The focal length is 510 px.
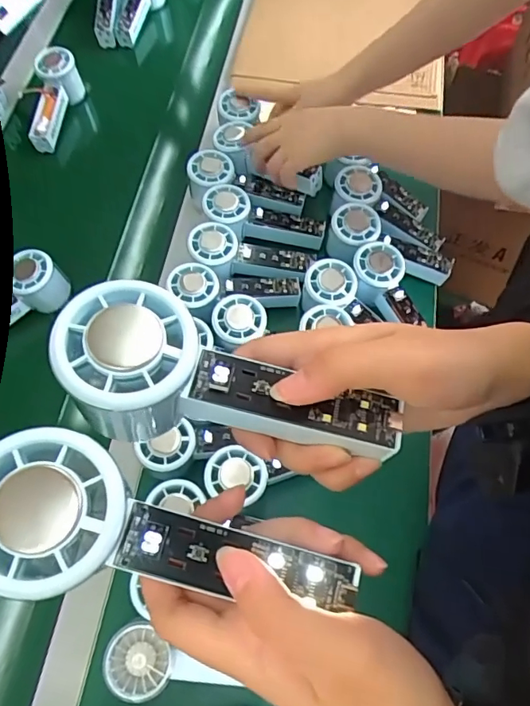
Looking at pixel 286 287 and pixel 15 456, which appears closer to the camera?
pixel 15 456

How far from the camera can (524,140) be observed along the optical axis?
37.5 centimetres

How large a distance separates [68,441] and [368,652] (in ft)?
0.431

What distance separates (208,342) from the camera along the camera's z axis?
53.3 cm

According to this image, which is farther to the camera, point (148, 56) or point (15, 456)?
point (148, 56)

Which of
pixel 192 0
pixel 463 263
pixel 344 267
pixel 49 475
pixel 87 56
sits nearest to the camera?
pixel 49 475

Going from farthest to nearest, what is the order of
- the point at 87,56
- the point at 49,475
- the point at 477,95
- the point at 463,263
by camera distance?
the point at 463,263 → the point at 477,95 → the point at 87,56 → the point at 49,475

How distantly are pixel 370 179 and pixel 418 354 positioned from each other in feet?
1.502

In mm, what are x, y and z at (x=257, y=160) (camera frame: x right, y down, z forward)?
(-9, -240, 631)

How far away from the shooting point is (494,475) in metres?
0.266

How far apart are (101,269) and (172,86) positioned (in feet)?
1.181

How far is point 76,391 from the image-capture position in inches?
7.78

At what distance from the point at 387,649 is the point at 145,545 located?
0.097 meters

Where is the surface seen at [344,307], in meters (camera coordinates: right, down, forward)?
(0.085, -0.049, 0.546)

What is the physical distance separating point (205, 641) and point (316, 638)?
0.050 metres

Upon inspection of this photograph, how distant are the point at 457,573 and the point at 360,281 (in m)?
0.312

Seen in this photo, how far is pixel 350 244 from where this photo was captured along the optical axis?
0.583 meters

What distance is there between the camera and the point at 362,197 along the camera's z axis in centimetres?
60.3

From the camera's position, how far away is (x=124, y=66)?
2.699 ft

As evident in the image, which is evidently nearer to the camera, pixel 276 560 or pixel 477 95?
pixel 276 560

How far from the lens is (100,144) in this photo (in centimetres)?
80.9

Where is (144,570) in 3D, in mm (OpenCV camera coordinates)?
(-46, 83, 194)

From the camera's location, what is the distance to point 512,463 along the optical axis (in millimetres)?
256
